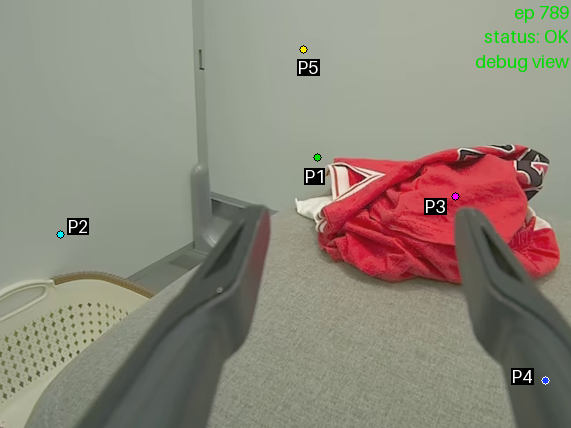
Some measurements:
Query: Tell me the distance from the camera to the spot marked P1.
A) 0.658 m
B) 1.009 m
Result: B
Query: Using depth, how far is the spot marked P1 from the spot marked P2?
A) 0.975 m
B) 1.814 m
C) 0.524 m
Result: C
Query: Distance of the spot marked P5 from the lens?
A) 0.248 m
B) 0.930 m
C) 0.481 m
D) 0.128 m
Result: B
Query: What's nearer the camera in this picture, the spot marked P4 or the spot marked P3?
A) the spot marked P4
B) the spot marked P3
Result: A
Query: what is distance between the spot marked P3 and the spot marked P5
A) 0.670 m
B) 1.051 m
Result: A
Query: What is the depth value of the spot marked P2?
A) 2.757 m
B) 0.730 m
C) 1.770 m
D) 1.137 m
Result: B
